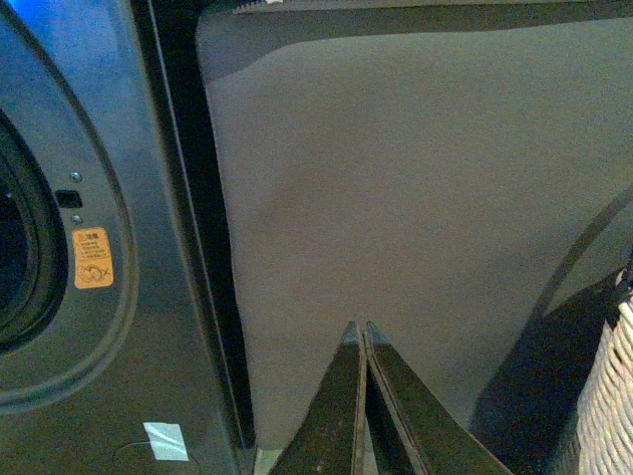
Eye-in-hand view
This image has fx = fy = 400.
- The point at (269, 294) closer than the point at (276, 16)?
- No.
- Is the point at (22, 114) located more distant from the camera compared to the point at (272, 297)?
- No.
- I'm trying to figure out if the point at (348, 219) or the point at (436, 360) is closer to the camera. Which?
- The point at (348, 219).
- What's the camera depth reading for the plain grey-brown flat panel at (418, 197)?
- About 32.3 cm.
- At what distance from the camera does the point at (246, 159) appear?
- About 31.3 cm.
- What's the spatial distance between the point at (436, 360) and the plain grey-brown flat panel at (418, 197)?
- About 19.5 cm.
